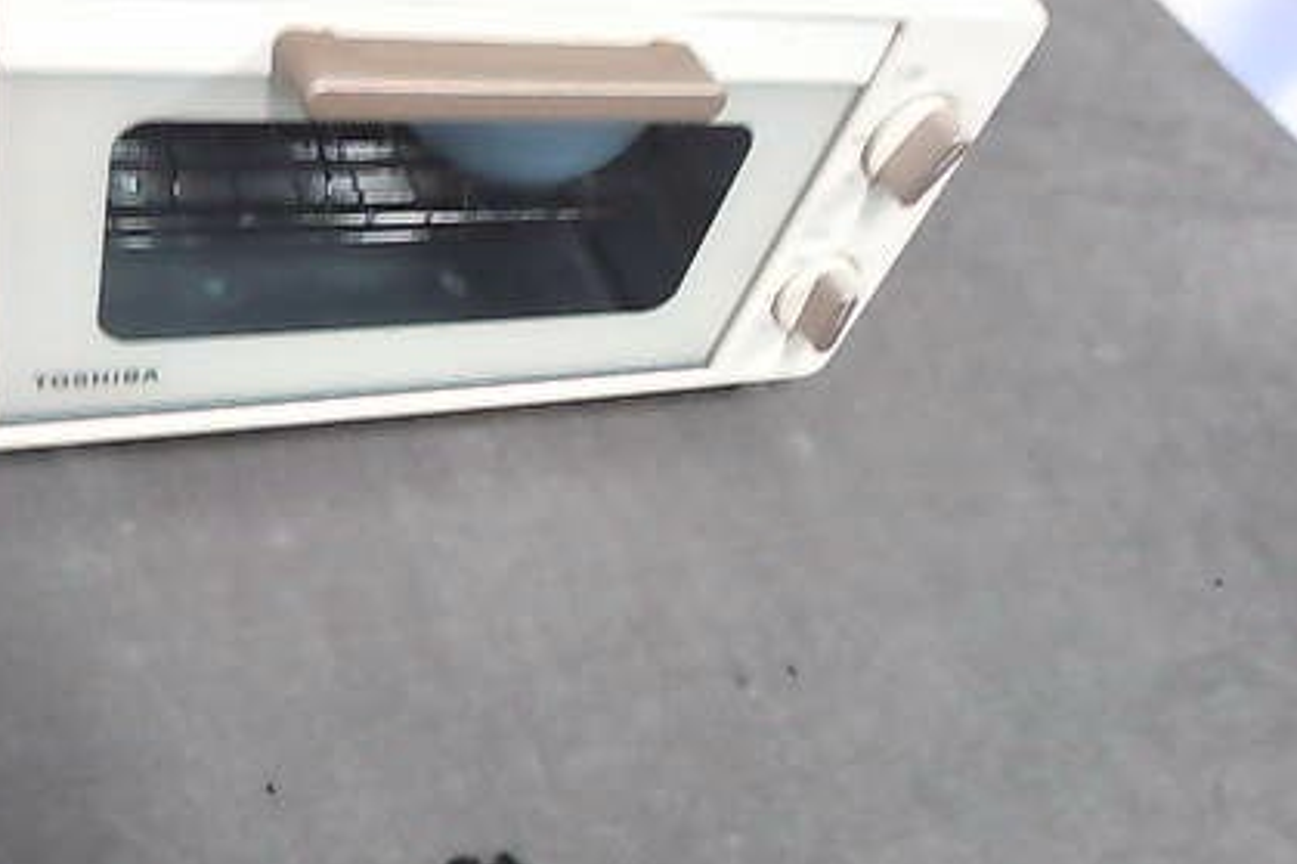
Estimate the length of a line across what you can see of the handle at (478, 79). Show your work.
Physical size ≈ 13.1 cm
Endpoints: (273, 73), (721, 88)
Size in the image = √((721 − 273)² + (88 − 73)²) = 448 px
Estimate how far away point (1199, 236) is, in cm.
84.0
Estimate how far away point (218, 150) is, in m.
0.409
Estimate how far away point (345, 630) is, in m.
0.505
